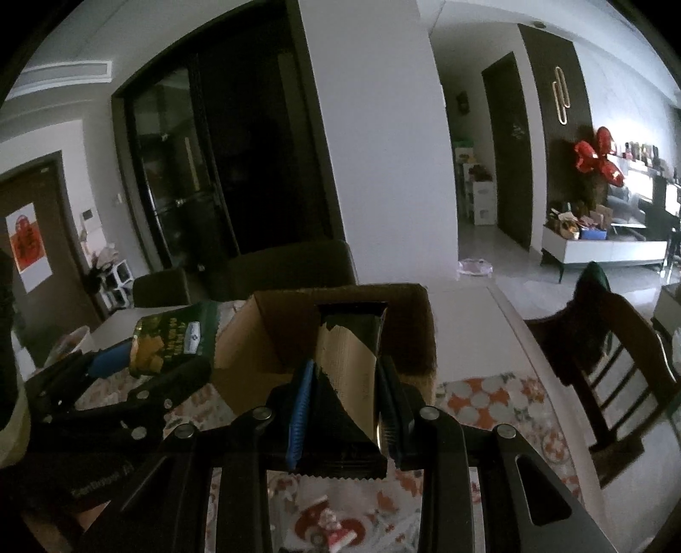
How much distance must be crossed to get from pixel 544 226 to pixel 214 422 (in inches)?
99.15

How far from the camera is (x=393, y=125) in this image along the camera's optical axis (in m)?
1.027

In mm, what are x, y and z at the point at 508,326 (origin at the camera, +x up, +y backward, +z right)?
(-60, -407, 296)

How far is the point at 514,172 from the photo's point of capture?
2168 millimetres

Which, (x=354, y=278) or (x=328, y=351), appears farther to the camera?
(x=354, y=278)

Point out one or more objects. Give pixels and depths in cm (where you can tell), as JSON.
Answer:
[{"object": "black-and-gold snack bar", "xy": [349, 365], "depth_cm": 11.2}, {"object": "wooden slat-backed chair", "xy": [613, 370]}, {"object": "small crumpled red-and-white wrapper", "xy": [336, 528]}]

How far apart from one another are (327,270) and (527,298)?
1661 millimetres

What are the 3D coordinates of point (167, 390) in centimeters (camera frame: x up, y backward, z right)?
(-4.5, -9.6, -8.2)

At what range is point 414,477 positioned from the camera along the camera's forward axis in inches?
9.07

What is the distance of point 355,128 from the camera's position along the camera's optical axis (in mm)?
1054

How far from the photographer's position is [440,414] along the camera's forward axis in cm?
7.6

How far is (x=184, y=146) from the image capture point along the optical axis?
4.153ft

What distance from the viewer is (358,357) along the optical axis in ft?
0.377

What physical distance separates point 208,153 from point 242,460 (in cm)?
171.1

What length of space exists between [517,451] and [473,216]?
11.531ft

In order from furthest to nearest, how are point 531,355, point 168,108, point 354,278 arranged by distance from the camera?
point 168,108 → point 354,278 → point 531,355

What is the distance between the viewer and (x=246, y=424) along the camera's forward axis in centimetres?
7.2

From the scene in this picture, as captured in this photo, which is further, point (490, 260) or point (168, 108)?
point (490, 260)
